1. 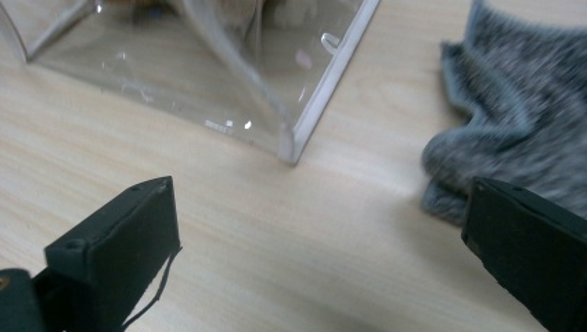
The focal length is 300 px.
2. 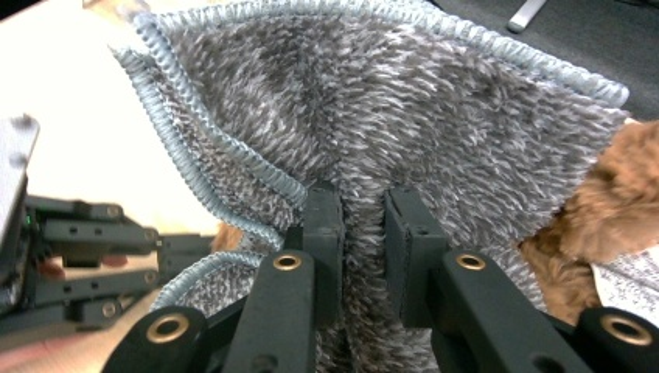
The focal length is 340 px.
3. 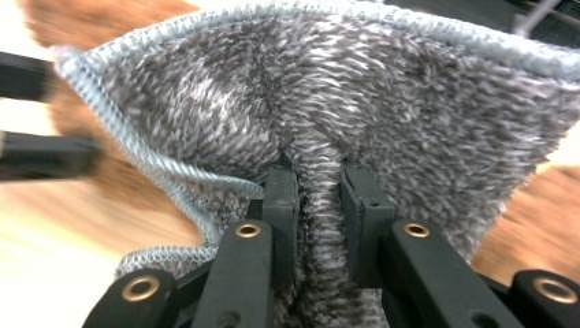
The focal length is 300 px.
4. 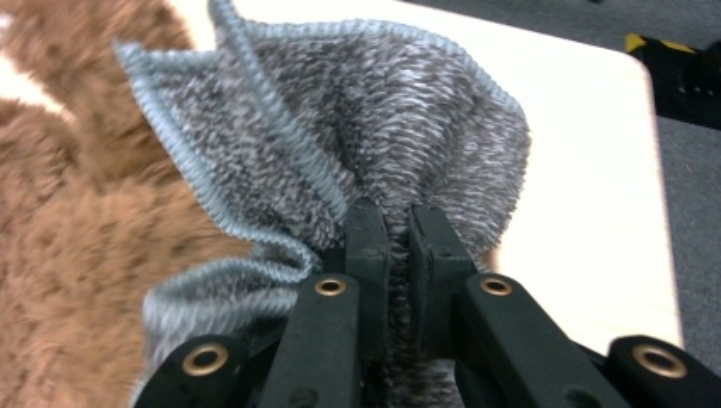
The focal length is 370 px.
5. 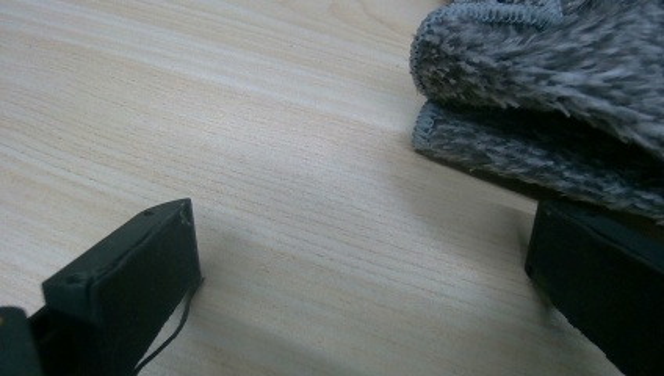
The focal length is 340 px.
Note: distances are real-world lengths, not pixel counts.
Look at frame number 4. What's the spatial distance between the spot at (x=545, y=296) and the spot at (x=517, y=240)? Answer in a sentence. The actual distance between the spot at (x=545, y=296) and the spot at (x=517, y=240) is close to 3.9 centimetres.
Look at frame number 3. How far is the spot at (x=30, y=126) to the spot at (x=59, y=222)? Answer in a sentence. The vector from the spot at (x=30, y=126) to the spot at (x=59, y=222) has a length of 8.6 centimetres.
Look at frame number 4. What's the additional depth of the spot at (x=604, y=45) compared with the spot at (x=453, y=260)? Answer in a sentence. With the spot at (x=453, y=260) set to zero depth, the spot at (x=604, y=45) sits at 116.6 centimetres.
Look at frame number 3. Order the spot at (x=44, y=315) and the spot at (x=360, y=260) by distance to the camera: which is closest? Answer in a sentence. Looking at the spot at (x=44, y=315) and the spot at (x=360, y=260), what sits nearer the lens is the spot at (x=360, y=260).
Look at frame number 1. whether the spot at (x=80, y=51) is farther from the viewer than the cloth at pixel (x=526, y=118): Yes
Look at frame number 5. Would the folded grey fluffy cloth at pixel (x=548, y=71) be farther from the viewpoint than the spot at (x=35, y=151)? No
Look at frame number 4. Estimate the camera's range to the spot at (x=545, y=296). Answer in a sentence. The spot at (x=545, y=296) lies at roughly 23.4 centimetres from the camera.
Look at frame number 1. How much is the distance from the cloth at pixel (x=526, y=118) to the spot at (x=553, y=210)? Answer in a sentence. The cloth at pixel (x=526, y=118) and the spot at (x=553, y=210) are 9.6 centimetres apart.
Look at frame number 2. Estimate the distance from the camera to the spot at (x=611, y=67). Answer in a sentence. The estimated depth of the spot at (x=611, y=67) from the camera is 138.5 centimetres.
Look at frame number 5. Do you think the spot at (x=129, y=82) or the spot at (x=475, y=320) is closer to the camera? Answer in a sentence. Looking at the spot at (x=129, y=82) and the spot at (x=475, y=320), what sits nearer the lens is the spot at (x=475, y=320).
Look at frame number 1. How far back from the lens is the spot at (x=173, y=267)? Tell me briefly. The depth at the spot at (x=173, y=267) is 14.8 centimetres.
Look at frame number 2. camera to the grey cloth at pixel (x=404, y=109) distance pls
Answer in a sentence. The depth at the grey cloth at pixel (x=404, y=109) is 9.2 centimetres.
